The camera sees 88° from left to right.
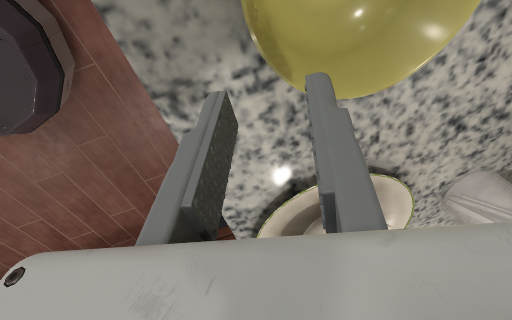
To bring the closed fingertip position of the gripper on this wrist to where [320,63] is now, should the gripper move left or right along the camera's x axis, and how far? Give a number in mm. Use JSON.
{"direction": "right", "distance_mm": 39}

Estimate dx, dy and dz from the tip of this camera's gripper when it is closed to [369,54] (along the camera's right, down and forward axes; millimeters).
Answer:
(75, -39, 52)

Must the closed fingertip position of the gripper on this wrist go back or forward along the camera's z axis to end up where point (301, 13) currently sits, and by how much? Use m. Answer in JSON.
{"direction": "forward", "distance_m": 0.055}

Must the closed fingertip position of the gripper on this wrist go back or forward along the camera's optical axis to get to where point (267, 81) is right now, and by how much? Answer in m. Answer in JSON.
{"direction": "forward", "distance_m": 0.091}

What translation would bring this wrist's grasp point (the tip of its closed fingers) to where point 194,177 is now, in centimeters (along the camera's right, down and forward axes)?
(-2.7, 4.2, -5.4)

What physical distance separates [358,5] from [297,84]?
0.302 feet

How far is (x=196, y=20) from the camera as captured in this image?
0.19 meters

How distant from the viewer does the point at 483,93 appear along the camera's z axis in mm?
287

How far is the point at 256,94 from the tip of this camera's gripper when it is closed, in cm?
9.9

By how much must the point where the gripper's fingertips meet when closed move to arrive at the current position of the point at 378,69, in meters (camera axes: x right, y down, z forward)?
(0.077, -0.026, 0.043)

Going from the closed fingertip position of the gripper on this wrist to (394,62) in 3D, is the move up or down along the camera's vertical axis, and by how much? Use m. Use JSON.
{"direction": "up", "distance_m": 0.029}

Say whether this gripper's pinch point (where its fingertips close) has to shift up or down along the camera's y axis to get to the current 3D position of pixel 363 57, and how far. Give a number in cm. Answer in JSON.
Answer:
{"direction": "up", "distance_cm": 3.8}

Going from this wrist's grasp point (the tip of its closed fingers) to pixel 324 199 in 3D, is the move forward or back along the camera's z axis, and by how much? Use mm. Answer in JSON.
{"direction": "back", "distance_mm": 69}

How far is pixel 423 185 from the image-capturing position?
370 mm

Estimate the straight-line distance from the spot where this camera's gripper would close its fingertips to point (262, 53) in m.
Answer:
0.02

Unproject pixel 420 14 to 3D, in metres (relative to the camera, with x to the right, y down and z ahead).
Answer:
(0.109, -0.097, 0.178)

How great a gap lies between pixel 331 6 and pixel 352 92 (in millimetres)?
75

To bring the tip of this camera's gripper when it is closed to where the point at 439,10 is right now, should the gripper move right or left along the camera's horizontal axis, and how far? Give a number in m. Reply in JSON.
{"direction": "right", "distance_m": 0.108}

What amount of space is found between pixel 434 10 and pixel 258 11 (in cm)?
11.3

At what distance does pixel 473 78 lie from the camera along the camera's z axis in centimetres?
27.2
